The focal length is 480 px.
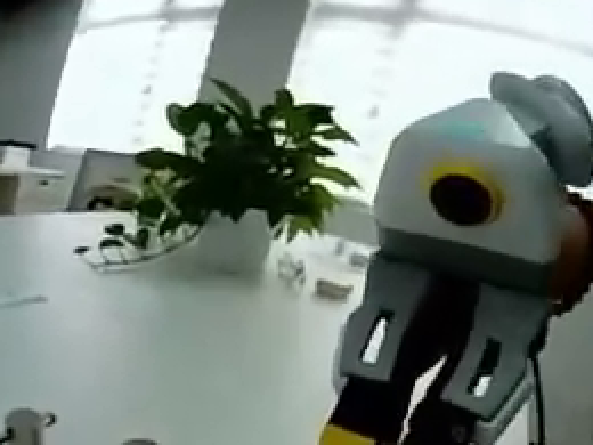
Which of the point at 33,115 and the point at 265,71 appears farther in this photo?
the point at 33,115

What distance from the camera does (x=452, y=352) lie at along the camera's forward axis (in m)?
0.180

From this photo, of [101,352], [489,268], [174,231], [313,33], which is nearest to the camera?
[489,268]

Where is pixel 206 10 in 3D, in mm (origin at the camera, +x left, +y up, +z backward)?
(644, 1621, -3337)

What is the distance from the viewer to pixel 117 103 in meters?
3.658

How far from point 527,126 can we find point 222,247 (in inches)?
28.96

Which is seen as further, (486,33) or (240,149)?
(486,33)

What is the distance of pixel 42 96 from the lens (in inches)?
161.71

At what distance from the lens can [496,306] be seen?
179 millimetres

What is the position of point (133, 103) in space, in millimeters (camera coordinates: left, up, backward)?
(1240, 982, -3578)

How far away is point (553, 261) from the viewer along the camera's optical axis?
6.49 inches

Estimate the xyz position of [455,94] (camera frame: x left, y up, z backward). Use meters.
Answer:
(-0.830, 0.727, -2.470)

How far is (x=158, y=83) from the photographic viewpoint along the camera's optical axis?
11.417 ft

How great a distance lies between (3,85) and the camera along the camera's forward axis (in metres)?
4.431

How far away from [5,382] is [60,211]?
10.592 ft

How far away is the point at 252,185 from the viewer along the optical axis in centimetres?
82.7

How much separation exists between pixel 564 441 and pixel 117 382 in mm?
2410

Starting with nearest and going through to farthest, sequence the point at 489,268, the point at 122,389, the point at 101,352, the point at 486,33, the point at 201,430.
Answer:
the point at 489,268 < the point at 201,430 < the point at 122,389 < the point at 101,352 < the point at 486,33

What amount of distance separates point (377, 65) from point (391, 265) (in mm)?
2671

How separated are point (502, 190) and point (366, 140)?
2.579 metres

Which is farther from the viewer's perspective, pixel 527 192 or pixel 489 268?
pixel 489 268

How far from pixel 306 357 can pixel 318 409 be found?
131 millimetres

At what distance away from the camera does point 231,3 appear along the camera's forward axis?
10.061 feet
